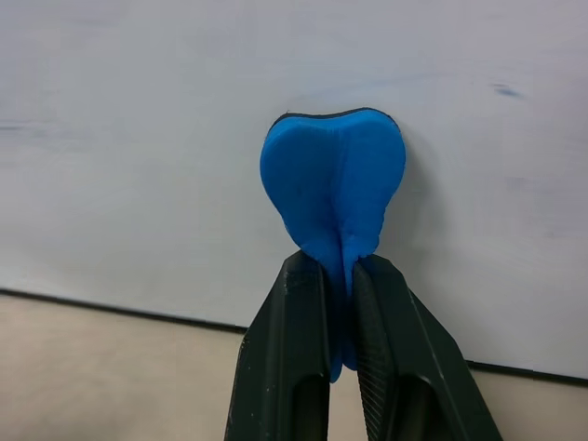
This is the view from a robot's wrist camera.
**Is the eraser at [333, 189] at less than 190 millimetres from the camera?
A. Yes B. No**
A

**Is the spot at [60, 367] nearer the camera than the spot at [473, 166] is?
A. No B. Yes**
A

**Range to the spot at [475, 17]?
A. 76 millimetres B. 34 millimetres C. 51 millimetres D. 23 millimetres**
A

